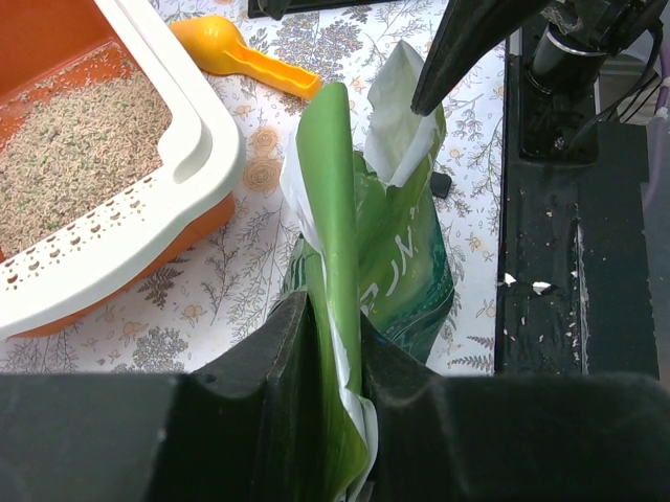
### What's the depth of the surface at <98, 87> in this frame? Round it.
48 cm

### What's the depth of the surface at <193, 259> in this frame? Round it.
40 cm

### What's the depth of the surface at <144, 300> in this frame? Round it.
39 cm

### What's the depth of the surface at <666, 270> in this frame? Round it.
35 cm

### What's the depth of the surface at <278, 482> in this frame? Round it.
7 cm

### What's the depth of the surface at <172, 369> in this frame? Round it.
36 cm

